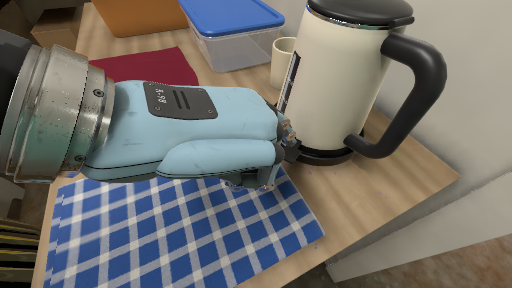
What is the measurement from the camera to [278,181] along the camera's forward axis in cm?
31.0

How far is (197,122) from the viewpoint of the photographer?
12.0 centimetres

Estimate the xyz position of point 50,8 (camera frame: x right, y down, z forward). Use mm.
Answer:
(-1153, -760, 1113)

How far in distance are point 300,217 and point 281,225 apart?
0.094 feet

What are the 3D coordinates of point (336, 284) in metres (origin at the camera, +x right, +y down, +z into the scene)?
(0.381, 0.665, 0.940)

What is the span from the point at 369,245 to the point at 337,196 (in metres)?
0.453

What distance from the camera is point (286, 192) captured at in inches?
11.78

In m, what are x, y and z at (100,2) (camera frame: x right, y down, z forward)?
(-0.431, -0.392, 0.550)

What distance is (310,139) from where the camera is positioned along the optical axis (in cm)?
31.6

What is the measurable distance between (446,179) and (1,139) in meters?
0.493

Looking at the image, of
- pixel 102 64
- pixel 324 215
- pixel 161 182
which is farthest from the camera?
pixel 102 64

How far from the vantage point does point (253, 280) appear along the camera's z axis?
238 mm

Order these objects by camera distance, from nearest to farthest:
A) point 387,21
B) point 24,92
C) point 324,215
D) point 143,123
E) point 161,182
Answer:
point 24,92
point 143,123
point 387,21
point 324,215
point 161,182

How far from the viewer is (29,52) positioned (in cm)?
7.8

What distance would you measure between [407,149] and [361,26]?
0.280 meters

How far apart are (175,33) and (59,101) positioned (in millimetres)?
719

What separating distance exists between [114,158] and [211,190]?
8.72 inches

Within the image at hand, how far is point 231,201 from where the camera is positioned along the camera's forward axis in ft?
0.970

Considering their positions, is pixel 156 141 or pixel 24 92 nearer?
pixel 24 92

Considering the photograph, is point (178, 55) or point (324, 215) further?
point (178, 55)

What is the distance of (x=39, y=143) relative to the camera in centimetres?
7.5

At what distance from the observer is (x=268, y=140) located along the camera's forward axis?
14.5 cm

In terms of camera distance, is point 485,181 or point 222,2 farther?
point 222,2
